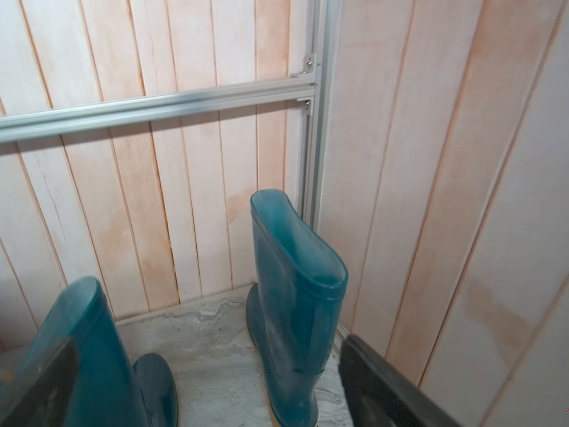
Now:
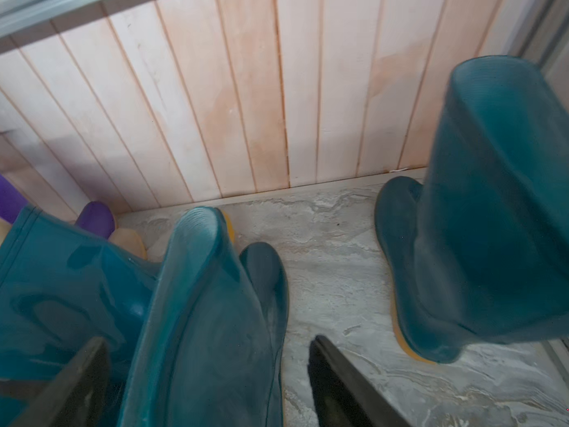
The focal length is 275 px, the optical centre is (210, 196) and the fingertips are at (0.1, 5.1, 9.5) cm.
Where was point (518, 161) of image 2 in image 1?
[287, 247]
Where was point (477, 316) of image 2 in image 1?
[297, 355]
